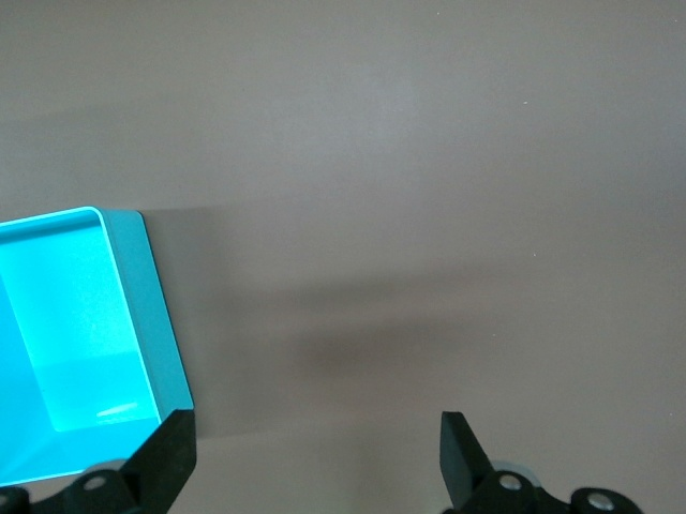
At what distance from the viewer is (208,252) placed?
0.513m

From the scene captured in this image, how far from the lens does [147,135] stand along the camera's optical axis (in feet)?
1.592

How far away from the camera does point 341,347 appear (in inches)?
21.01

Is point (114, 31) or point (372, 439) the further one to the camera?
point (372, 439)

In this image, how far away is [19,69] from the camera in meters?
0.475

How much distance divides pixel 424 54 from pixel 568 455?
0.544 meters

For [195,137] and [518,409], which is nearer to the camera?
[195,137]

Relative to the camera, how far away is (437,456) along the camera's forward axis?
1.841ft

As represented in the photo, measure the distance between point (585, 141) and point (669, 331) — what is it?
263 mm

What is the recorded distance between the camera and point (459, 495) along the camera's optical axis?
121 millimetres

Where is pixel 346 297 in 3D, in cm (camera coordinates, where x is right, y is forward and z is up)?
(0.0, 51.9, -4.4)

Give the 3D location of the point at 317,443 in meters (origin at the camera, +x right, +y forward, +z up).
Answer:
(-0.039, 0.565, -0.249)

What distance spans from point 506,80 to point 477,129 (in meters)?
0.059

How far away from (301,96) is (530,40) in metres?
0.257

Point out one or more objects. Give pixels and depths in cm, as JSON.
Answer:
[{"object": "bin", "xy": [76, 333], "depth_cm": 53.2}]

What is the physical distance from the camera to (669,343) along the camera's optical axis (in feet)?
1.696

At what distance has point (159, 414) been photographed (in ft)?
1.466
